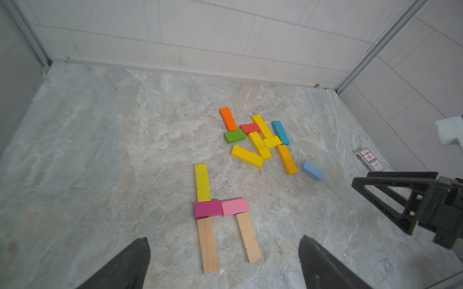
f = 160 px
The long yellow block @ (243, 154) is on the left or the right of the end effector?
right
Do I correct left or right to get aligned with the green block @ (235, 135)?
right
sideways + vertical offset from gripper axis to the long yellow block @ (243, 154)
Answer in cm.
right by 5, down by 11
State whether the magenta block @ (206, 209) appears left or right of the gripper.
left
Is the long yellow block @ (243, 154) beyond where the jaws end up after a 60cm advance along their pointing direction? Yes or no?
no
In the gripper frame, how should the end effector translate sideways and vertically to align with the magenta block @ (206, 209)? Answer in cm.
left by 4, down by 17
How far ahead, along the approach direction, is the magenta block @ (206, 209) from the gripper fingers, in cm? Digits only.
19
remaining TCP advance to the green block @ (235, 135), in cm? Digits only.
36
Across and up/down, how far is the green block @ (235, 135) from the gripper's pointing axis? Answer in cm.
right by 3, down by 8
